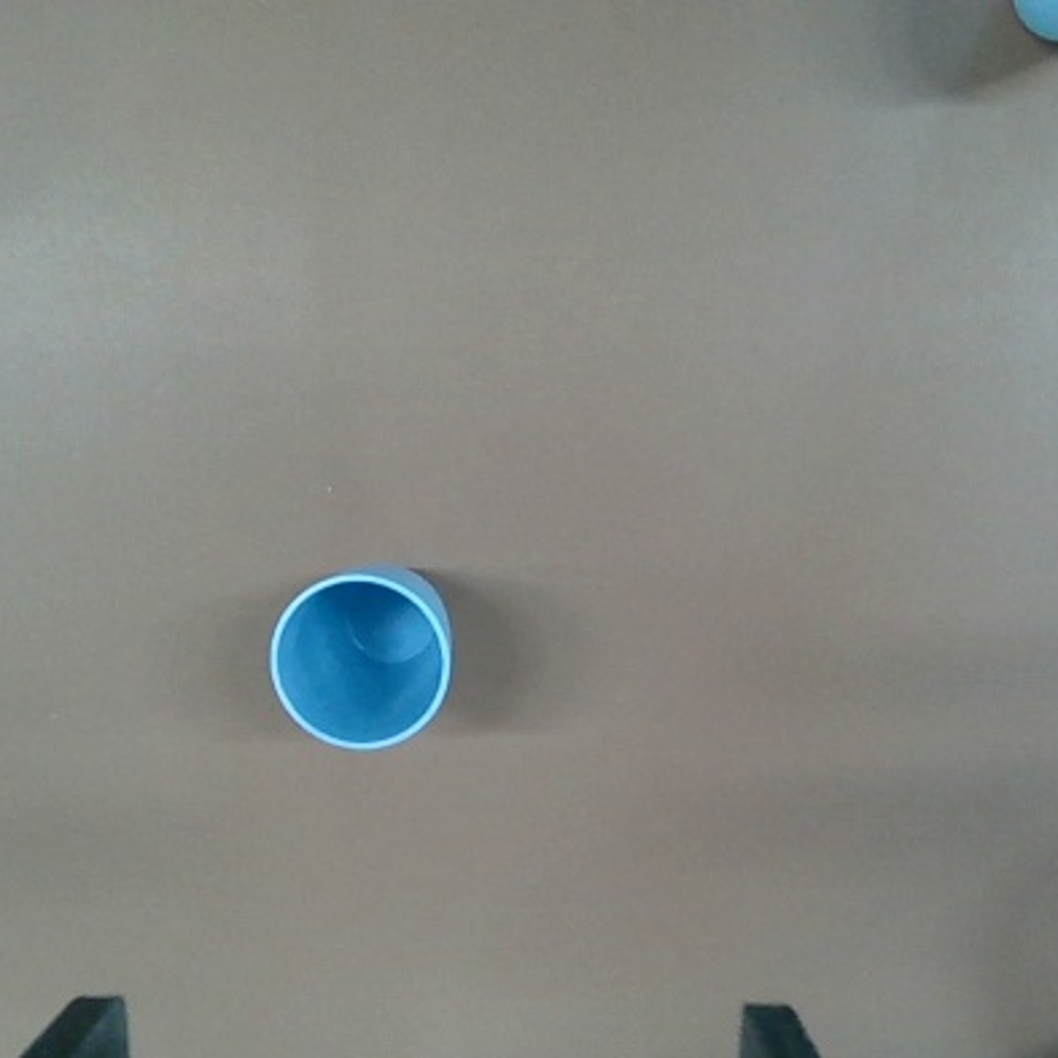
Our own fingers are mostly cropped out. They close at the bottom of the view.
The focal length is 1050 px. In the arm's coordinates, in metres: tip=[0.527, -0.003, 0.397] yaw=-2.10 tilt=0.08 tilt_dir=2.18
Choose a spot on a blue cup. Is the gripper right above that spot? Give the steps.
Blue cup: at (364, 639)
Going straight down, the gripper lands at: (510, 620)
Error right in the picture ≈ -0.075 m
Error up in the picture ≈ -0.006 m
Picture right, in the arm's axes = (cos(yaw), sin(yaw)) = (cos(-2.10), sin(-2.10)) = (-0.505, -0.863)
Picture up, in the arm's axes = (-sin(yaw), cos(yaw)) = (0.863, -0.505)
Move = error right × picture right + error up × picture up = -0.075 × (-0.505, -0.863) + (-0.006) × (0.863, -0.505) = (0.033, 0.068) m
New position = tip + move = (0.527, -0.003) + (0.033, 0.068) = (0.560, 0.065) m
Length of the move = √(0.033² + 0.068²) = 0.076 m
Lined up (within 0.02 m)? 0.076 ≥ 0.02, so no
